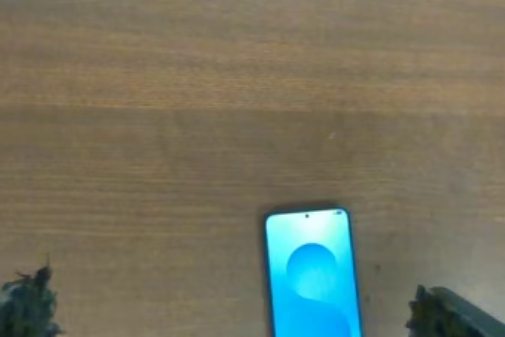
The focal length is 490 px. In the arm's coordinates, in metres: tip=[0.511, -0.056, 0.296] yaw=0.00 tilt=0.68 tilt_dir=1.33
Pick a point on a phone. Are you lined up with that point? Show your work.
Phone: pixel (310, 263)
Spot straight below the gripper: (165, 254)
Offset right in the picture: about 0.120 m
Offset up in the picture: about -0.006 m
Picture right, in the arm's axes = (cos(yaw), sin(yaw)) = (cos(0.00), sin(0.00)) = (1.000, 0.000)
Picture up, in the arm's axes = (-sin(yaw), cos(yaw)) = (0.000, 1.000)
Move = offset right * picture right + offset up * picture up = 0.120 * (1.000, 0.000) + (-0.006) * (0.000, 1.000) = (0.120, -0.006) m
Target = tip + move = (0.511, -0.056) + (0.120, -0.006) = (0.631, -0.062) m
Length of the move = sqrt(0.120^2 + (-0.006)^2) = 0.120 m
Lined up (within 0.02 m)? 0.120 >= 0.02, so no
